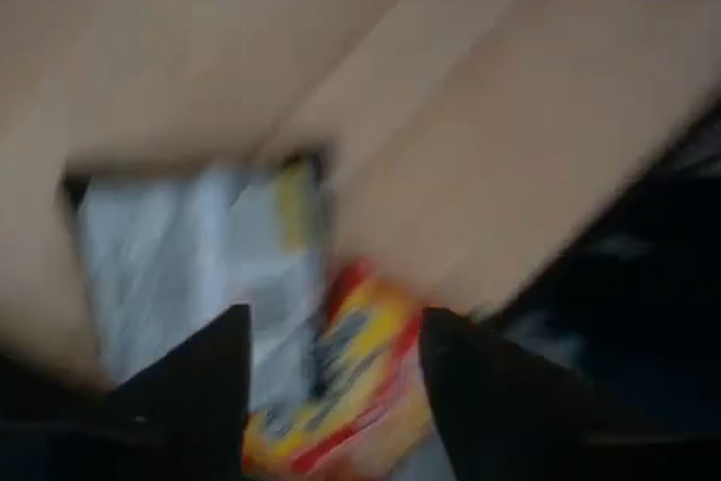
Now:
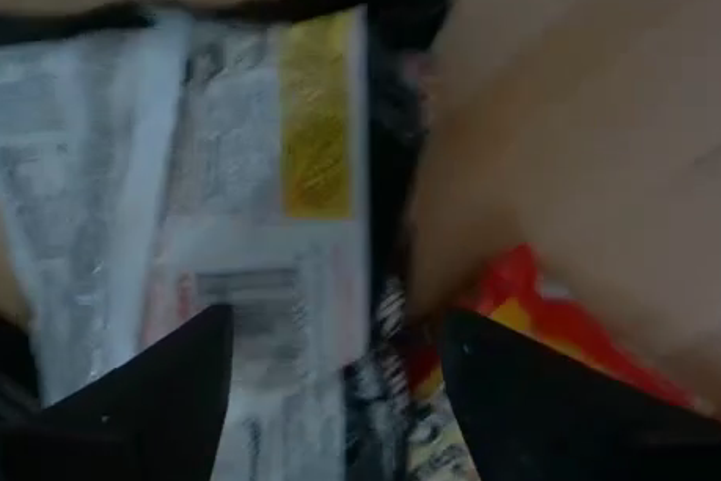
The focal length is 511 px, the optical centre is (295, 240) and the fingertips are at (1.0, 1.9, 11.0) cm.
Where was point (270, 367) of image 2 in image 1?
[269, 327]
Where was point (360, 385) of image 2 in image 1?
[314, 327]
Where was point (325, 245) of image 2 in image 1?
[297, 267]
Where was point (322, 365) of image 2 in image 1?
[297, 322]
